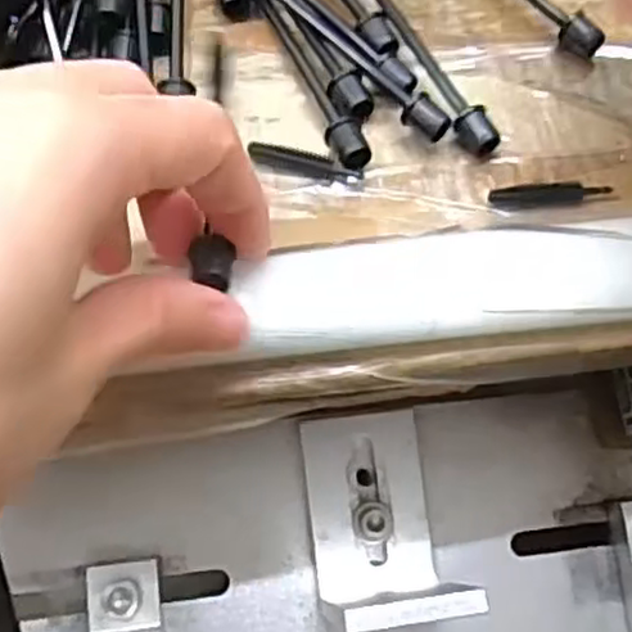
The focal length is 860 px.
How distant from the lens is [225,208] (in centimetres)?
18.9

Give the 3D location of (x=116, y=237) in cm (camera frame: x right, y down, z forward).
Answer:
(-4.6, -1.8, 20.0)

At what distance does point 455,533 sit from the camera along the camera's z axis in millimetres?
282

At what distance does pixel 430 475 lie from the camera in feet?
0.938

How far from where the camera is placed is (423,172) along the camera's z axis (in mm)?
240

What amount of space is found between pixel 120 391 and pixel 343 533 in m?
0.099

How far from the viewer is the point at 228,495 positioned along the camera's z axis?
279mm

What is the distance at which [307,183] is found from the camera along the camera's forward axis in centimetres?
23.9

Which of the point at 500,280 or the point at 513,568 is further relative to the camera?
the point at 513,568

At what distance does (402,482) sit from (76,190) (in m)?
0.173

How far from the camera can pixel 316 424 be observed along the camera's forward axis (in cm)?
28.0

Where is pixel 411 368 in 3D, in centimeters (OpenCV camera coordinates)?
(2.4, 1.3, 21.2)

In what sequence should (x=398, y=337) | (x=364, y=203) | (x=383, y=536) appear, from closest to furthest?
(x=398, y=337), (x=364, y=203), (x=383, y=536)

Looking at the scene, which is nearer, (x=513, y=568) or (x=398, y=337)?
(x=398, y=337)

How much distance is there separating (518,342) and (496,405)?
0.085 m

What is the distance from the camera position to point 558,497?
0.288 meters

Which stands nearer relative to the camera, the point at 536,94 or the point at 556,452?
the point at 536,94

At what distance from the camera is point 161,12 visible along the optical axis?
25.6 centimetres

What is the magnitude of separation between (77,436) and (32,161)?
0.095 metres

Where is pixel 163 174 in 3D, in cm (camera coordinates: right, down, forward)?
(-2.8, -2.6, 15.9)

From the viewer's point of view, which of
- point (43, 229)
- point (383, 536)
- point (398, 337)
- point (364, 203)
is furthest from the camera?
point (383, 536)

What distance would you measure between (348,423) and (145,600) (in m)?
0.080
